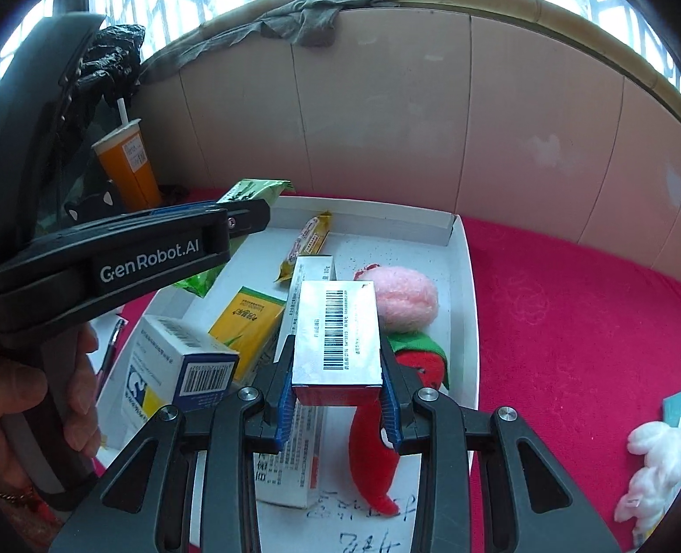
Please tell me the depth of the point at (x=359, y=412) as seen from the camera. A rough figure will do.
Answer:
5 in
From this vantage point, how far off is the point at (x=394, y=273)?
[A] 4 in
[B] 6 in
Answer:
[B]
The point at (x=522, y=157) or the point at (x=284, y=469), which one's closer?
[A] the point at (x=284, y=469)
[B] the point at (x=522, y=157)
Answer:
[A]
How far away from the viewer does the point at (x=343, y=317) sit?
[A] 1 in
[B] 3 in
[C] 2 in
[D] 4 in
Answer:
[D]
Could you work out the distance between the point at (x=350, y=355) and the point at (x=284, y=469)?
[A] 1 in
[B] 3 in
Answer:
[B]
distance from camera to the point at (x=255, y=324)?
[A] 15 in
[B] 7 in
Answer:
[B]
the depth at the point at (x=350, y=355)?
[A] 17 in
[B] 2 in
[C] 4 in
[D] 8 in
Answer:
[C]
